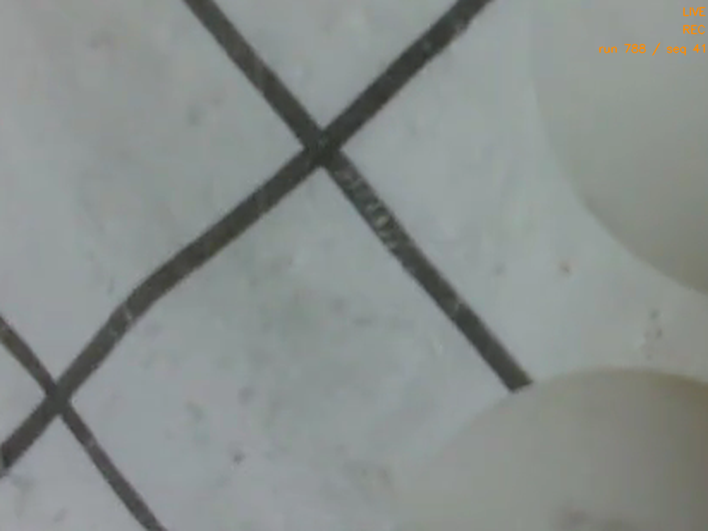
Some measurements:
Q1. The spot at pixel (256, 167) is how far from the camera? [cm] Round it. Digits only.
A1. 16

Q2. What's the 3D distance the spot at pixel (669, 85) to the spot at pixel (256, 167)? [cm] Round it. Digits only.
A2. 6

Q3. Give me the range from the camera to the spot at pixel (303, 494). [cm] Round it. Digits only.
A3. 16

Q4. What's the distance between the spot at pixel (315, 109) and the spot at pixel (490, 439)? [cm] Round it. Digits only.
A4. 5

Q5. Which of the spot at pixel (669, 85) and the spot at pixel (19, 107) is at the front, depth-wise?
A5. spot at pixel (669, 85)

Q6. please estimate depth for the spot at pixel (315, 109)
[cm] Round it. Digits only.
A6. 16

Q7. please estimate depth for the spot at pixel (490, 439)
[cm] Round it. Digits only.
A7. 12

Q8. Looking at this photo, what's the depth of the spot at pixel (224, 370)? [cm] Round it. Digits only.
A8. 16

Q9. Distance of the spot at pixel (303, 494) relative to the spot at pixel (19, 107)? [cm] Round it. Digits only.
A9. 5

